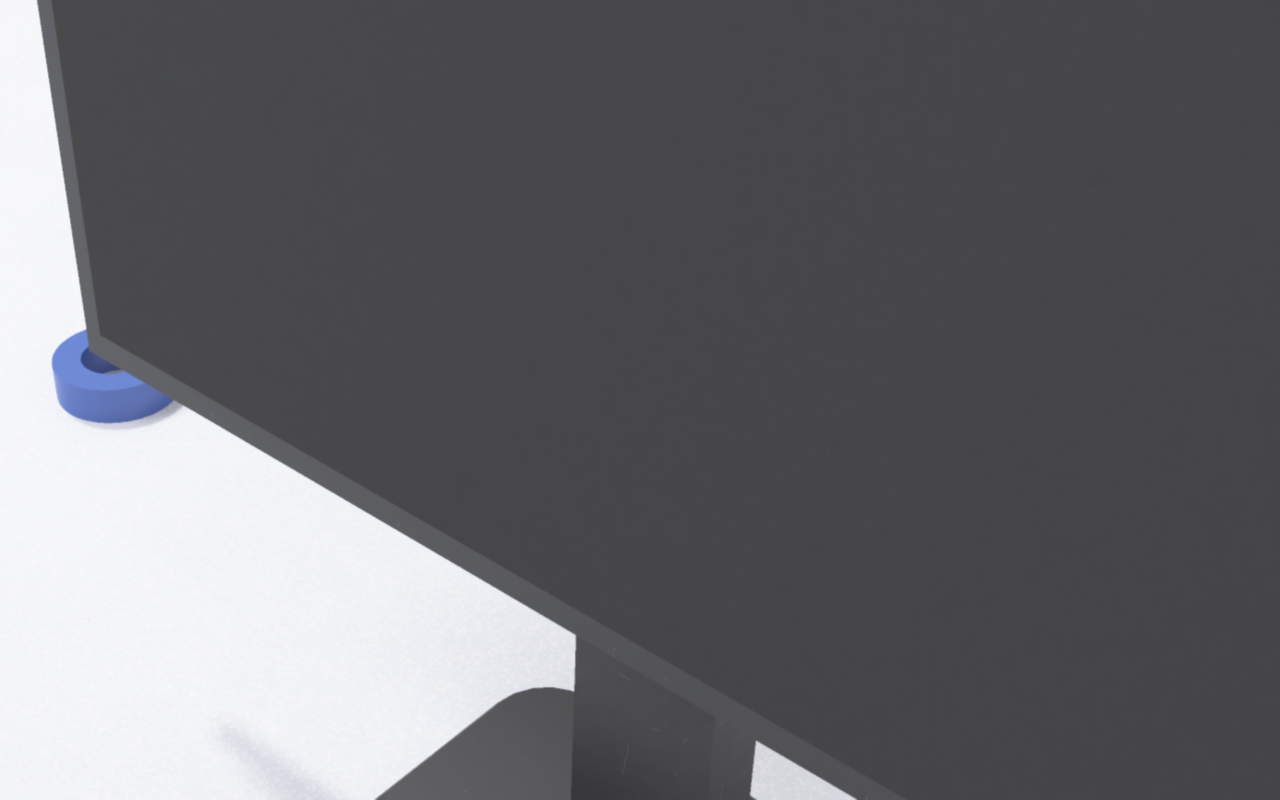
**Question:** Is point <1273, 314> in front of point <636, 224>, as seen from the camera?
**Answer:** yes

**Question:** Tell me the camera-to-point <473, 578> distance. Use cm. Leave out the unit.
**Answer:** 81.1

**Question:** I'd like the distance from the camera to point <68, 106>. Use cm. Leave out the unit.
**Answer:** 62.9

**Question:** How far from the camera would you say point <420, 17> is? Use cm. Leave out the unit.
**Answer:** 50.0

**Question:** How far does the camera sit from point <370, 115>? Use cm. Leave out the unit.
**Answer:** 53.1

